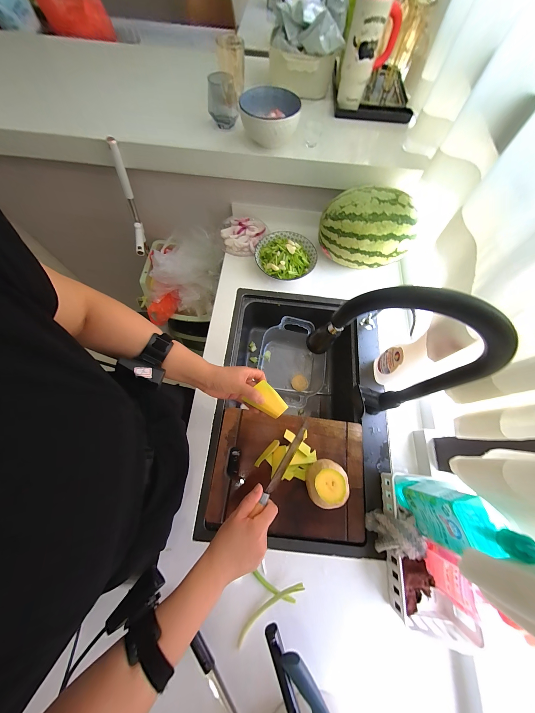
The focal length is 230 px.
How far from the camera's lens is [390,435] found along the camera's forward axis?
2.008ft

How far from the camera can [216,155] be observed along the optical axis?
26.27 inches

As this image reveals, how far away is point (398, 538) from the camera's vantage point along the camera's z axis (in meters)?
0.450

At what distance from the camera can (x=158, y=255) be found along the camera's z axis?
91.1 centimetres

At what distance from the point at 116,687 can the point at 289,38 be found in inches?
53.94

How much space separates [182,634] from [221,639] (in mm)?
256

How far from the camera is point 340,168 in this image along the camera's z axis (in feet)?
2.130

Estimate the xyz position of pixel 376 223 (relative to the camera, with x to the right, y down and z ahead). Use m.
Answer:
(0.290, -0.352, 0.598)

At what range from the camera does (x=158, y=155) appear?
0.690 metres

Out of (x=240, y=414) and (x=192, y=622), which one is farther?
(x=240, y=414)

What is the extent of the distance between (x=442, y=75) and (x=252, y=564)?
1.138 meters

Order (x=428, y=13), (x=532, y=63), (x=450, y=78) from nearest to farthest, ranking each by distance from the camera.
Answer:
1. (x=532, y=63)
2. (x=450, y=78)
3. (x=428, y=13)

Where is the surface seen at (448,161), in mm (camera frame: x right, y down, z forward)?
(440, -475, 549)

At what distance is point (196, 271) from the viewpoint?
3.119 ft

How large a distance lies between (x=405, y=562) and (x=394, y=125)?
119.7 cm

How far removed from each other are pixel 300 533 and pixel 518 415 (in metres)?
0.461

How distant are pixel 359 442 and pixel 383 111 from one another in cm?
100.6

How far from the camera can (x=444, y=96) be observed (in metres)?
0.585

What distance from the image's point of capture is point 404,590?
0.447 meters

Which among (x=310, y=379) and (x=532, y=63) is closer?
(x=532, y=63)

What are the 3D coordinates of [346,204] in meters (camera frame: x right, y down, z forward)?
(0.214, -0.411, 0.609)

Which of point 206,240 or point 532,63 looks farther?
point 206,240

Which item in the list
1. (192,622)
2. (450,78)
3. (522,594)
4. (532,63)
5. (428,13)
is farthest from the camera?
(428,13)
